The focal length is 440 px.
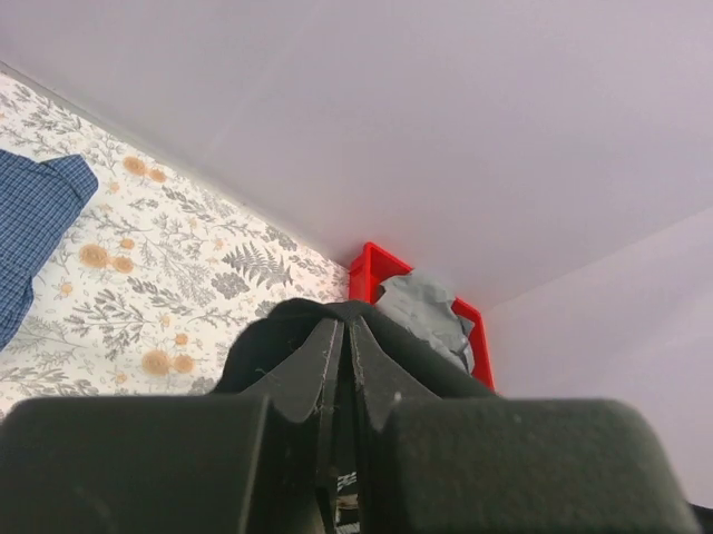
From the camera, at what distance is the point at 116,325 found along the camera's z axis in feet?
2.000

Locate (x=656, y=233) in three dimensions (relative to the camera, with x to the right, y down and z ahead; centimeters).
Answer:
(67.5, -8.3, 94.4)

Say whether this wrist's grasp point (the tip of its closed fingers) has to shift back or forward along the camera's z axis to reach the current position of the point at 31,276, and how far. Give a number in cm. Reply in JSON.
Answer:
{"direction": "forward", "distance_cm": 39.2}

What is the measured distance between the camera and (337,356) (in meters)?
0.107

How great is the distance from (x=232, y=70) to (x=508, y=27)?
1.417ft

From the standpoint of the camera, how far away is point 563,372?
0.965 meters

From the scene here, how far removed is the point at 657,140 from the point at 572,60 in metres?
0.249

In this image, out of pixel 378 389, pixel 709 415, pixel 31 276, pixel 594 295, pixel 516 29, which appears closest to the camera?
pixel 378 389

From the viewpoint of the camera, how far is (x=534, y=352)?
3.410ft

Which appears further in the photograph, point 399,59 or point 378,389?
point 399,59

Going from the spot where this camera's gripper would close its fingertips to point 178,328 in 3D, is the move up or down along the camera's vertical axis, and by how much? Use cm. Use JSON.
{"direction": "down", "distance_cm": 7.1}

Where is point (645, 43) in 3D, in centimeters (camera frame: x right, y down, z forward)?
(45.2, -34.5, 65.5)

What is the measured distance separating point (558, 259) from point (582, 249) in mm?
55

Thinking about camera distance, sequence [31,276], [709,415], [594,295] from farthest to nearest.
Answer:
[594,295] → [709,415] → [31,276]

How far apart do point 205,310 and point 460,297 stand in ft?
2.284

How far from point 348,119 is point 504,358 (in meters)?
0.707

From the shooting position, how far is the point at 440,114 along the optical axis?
755mm

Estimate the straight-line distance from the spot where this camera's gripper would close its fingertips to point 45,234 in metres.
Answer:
0.581

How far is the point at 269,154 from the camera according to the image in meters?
0.823

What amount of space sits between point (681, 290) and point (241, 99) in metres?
0.913

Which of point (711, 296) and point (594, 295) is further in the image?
point (594, 295)

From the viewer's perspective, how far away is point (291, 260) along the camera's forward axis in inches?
35.90

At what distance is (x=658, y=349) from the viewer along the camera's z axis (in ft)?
2.766

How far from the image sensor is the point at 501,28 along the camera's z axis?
644 mm

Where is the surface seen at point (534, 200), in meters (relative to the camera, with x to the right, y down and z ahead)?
(0.385, -0.145, 0.898)

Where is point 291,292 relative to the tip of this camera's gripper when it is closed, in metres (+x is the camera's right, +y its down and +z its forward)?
(-0.111, 0.024, 0.722)

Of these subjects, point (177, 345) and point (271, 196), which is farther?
point (271, 196)
